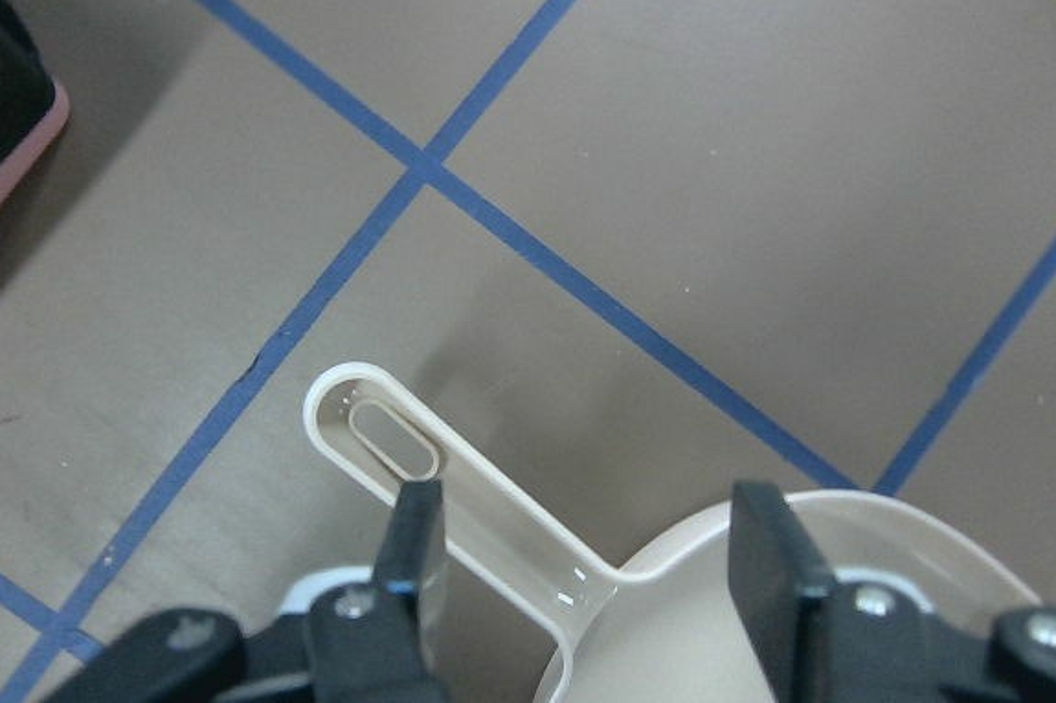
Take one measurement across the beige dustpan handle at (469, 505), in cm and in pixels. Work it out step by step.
Real size ≈ 14.1 cm
Endpoints: (316, 382), (598, 609)
Size in the image = sqrt((598 - 316)^2 + (609 - 382)^2) = 362 px
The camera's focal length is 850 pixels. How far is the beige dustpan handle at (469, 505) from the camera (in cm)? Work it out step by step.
Distance from the camera = focal length * real size / size in the image = 850 * 14.1 / 362 = 33.1 cm
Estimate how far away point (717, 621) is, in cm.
34.2
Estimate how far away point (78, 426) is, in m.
0.327
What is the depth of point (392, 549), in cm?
12.1
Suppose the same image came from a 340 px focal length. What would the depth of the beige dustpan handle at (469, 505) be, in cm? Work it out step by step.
Distance from the camera = focal length * real size / size in the image = 340 * 14.1 / 362 = 13.2 cm
